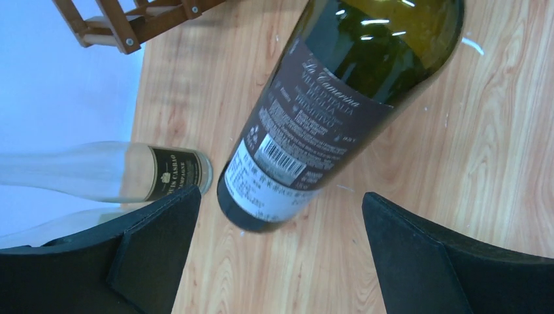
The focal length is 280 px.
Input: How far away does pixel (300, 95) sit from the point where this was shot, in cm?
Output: The depth is 13.7cm.
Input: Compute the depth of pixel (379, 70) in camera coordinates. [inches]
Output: I'd estimate 4.6in.
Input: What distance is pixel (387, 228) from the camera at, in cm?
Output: Around 11.4cm.
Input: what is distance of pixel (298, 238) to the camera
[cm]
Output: Looks like 36.8cm.
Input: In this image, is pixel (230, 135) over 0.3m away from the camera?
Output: Yes
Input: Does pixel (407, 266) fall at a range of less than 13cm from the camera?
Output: Yes
